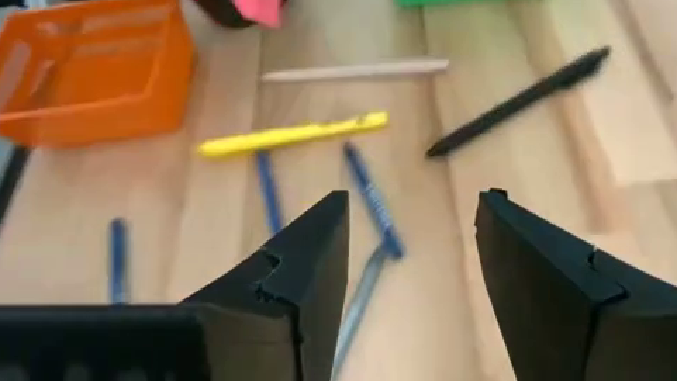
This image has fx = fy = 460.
Would lining up on the dark slim pen at (x=583, y=66) mean heading right?
Answer:
yep
how much left or right till im lined up with the orange bin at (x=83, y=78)
Tell me briefly.
Answer:
Estimate: 26.9 centimeters to the left.
How far are you from the yellow pencil? Measure from the fingertips. Answer in a sentence.
Answer:
The yellow pencil is 22.9 centimeters away.
With 10 centimeters more along my pointing direction, would I still be short of the dark slim pen at (x=583, y=66)?
Answer:
yep
